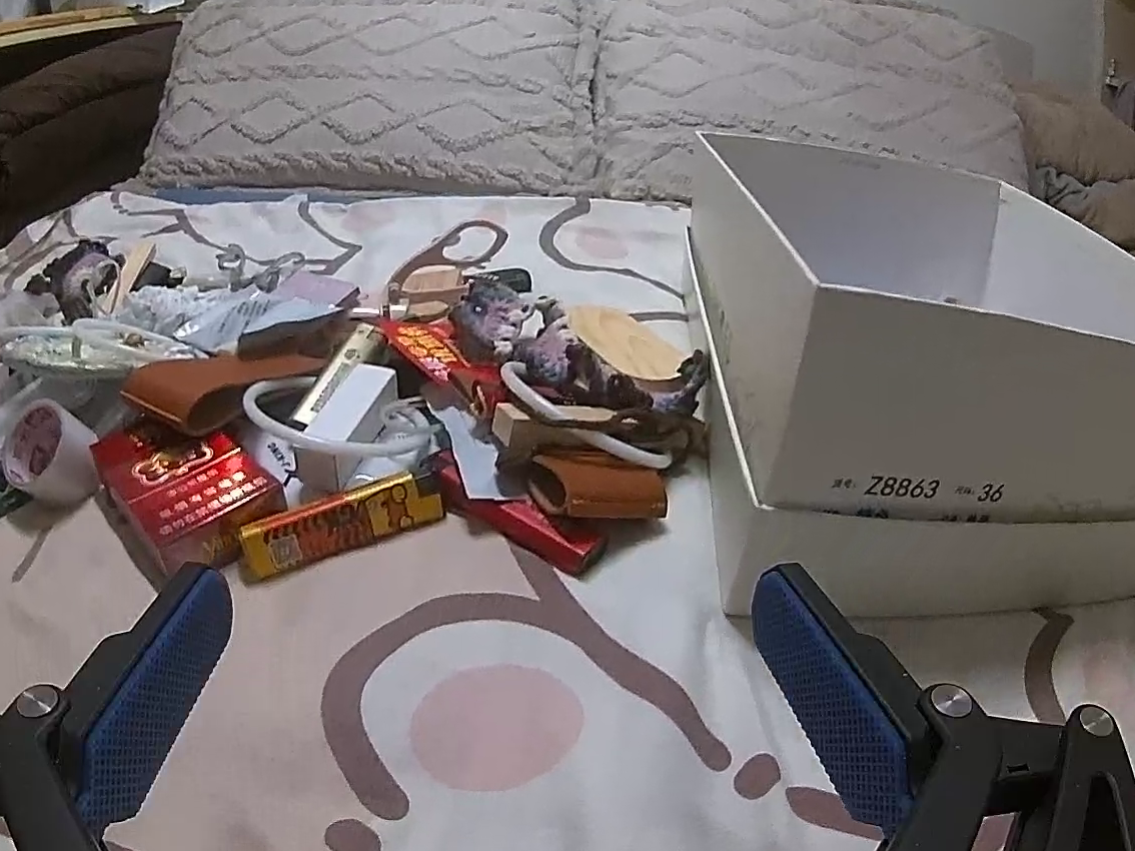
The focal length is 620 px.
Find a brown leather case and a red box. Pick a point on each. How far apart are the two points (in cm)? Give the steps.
Brown leather case: at (592, 486), depth ≈ 20.9 cm
Red box: at (186, 495), depth ≈ 20.7 cm
Difference in the image plane ≈ 14.7 cm
Depth difference = 20.9 − 20.7 = 0.2 cm
Straight-line distance = √(difference in the image plane² + depth difference²) = √(14.7² + 0.2²) = 14.7 cm
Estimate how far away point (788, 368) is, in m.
0.154
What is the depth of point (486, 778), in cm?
13.6
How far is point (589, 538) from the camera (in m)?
0.208
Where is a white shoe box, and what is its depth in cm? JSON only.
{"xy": [926, 340], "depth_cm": 13.0}
